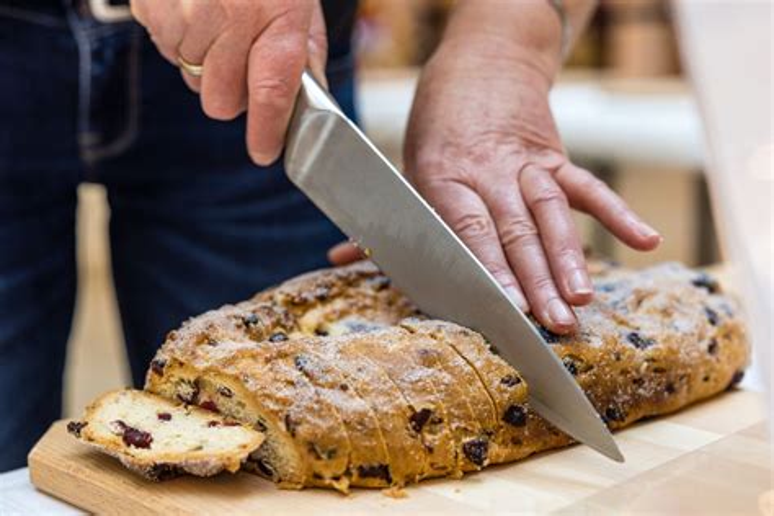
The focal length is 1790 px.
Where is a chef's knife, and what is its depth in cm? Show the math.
Location: (425, 255)
Opposite edges: (294, 115), (621, 461)
Size in pixels = √((621 − 294)² + (461 − 115)²) = 476 px
Actual size ≈ 20.0 cm
Depth = focal length × actual size / size in pixels = 1790 × 20.0 / 476 = 75.2 cm
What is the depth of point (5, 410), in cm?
91.4
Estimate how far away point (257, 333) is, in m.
0.750
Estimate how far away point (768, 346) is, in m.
0.599
